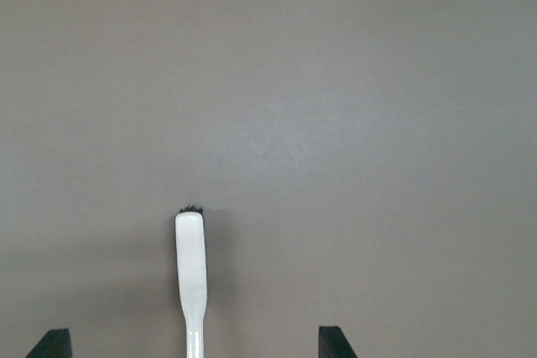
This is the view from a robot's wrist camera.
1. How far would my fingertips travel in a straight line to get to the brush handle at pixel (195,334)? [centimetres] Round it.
44cm, roughly.
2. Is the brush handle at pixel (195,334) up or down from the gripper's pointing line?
It's down in the gripper's frame.
